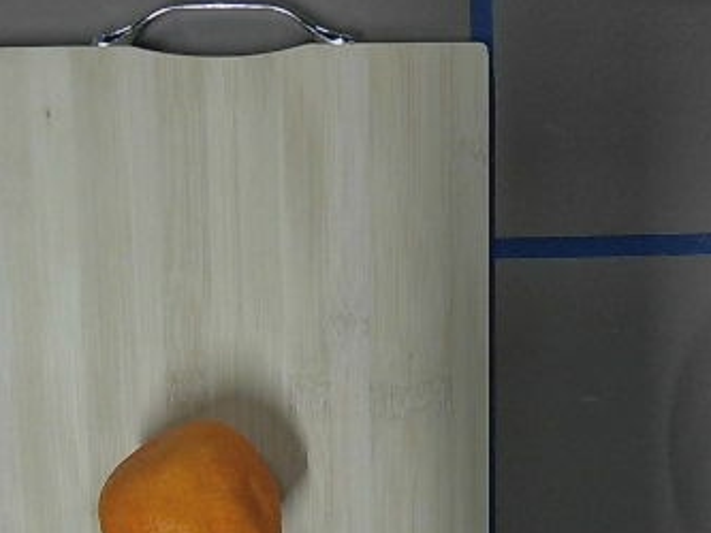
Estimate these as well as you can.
From the camera, how far is point (7,77)?
436 mm

Along the viewing direction, how far away is point (507,35)?
439 mm

distance from camera to point (398,446)?
458 mm

Checking: how far is point (515,429) from my camera right now?
469 mm

Report the depth value at point (607,246).
454 mm

Can you estimate how far point (507,35) is from point (302,224)?
125 mm

Please tell me the depth of point (628,141) as seen from the camera.
445 mm

